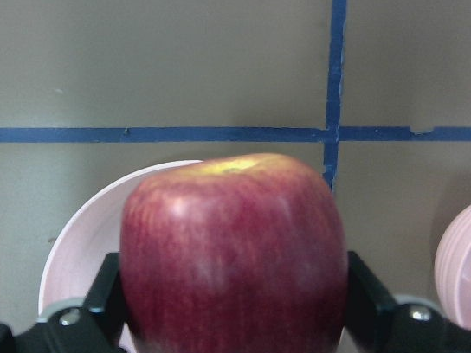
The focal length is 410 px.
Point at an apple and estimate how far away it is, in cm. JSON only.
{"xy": [235, 258], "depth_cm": 11.2}
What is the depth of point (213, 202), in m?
0.116
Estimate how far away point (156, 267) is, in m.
0.117
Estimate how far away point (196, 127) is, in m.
0.268
